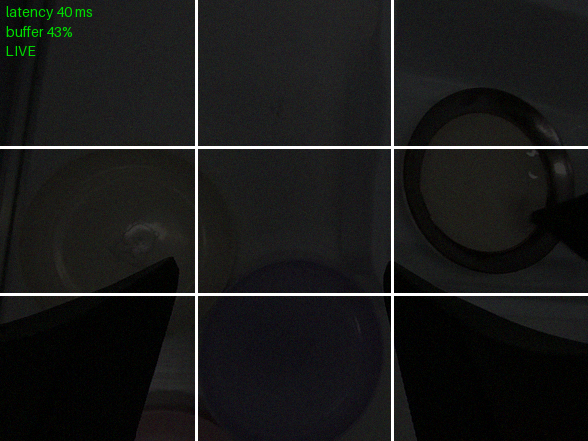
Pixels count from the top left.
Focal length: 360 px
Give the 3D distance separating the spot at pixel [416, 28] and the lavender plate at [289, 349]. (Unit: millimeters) approximately 375 millimeters
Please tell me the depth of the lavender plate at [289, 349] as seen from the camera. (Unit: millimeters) approximately 391 millimeters
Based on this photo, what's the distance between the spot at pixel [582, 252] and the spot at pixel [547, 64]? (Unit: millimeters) approximately 238 millimeters
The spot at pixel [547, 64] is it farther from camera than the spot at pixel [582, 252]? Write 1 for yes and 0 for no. 1
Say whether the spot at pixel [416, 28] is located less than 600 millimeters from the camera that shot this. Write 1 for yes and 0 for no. 1
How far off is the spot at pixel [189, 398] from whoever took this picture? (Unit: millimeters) approximately 366 millimeters
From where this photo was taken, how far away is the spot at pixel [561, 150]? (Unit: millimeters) approximately 440 millimeters
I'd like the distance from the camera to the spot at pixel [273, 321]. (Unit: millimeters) approximately 390 millimeters
